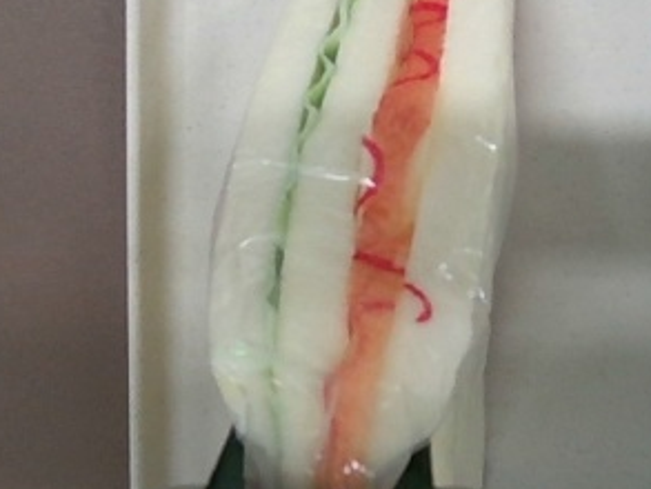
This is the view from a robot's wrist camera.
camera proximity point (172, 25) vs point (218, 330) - point (218, 330)
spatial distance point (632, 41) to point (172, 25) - 11.0 centimeters
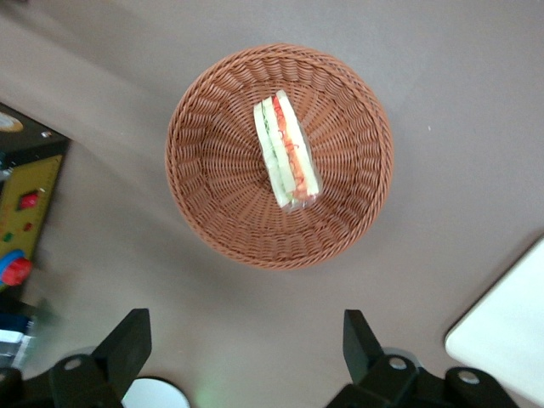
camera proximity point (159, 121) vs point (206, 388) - point (159, 121)
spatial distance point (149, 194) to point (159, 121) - 11.3 centimeters
